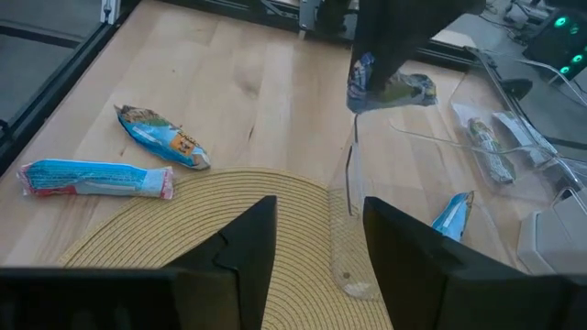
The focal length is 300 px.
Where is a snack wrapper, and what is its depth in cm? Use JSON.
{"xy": [49, 177], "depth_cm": 27.0}
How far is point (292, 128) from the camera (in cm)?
41.5
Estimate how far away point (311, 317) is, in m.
0.267
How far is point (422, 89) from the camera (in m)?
0.204
